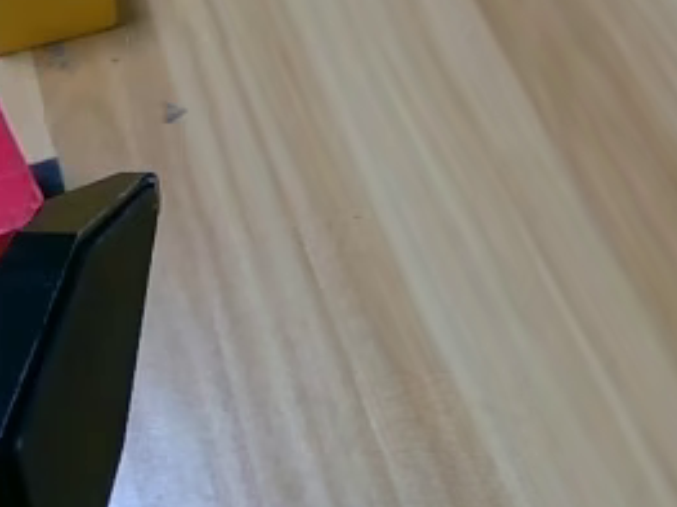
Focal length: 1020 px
<question>distance from camera to the spot at x=119, y=379?
A. 0.114 m
B. 0.055 m</question>
<answer>A</answer>
<question>distance from camera to the spot at x=199, y=214?
A. 0.280 m
B. 0.612 m
C. 2.931 m
D. 1.340 m</question>
<answer>A</answer>
<question>distance from camera to the spot at x=359, y=389?
A. 0.087 m
B. 0.149 m
C. 0.255 m
D. 0.050 m</question>
<answer>C</answer>
<question>distance from camera to the spot at x=289, y=101?
A. 0.143 m
B. 0.301 m</question>
<answer>B</answer>
<question>distance from camera to the spot at x=50, y=21?
A. 0.301 m
B. 0.078 m
C. 0.153 m</question>
<answer>A</answer>
<question>distance from camera to the spot at x=93, y=495?
A. 0.044 m
B. 0.067 m
C. 0.104 m</question>
<answer>C</answer>
<question>From this vantage point, how far off is the spot at x=75, y=279?
A. 0.189 m
B. 0.099 m</question>
<answer>B</answer>
<question>Estimate, in the real 3D scene, the distance from the spot at x=119, y=379 to the spot at x=93, y=495.
A. 0.014 m
B. 0.031 m
C. 0.067 m</question>
<answer>A</answer>
